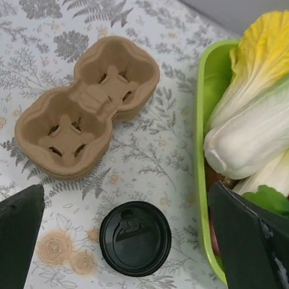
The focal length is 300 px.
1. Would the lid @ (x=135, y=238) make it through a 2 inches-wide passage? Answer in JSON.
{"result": false}
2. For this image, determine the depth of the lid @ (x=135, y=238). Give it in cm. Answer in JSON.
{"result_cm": 37.8}
